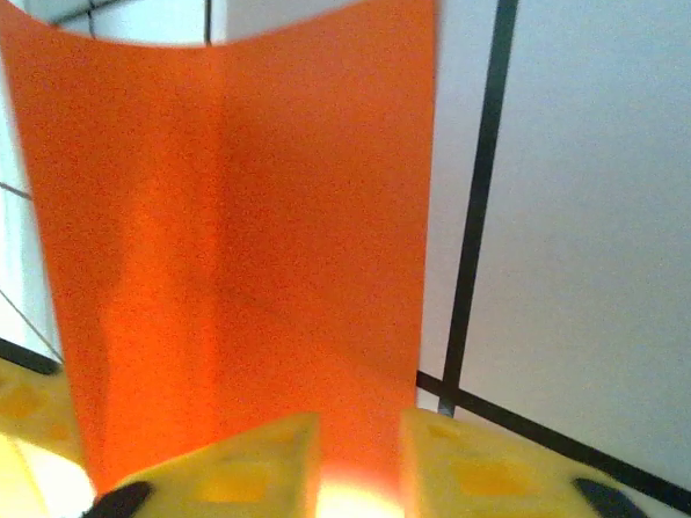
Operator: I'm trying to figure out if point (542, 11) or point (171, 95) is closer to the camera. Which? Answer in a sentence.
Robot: Of point (542, 11) and point (171, 95), the lower depth value goes to point (542, 11).
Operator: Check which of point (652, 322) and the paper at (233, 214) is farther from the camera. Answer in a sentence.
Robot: Between the paper at (233, 214) and point (652, 322), the one that lies farther from the camera is the paper at (233, 214).
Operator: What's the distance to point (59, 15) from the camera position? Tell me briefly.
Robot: Looking through the camera, point (59, 15) is about 9.2 inches away.
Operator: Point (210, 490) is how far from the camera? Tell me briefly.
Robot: In camera coordinates, point (210, 490) has a depth of 2.8 inches.
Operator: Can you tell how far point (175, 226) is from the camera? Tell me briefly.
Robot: The camera's distance to point (175, 226) comes out to 5.8 inches.
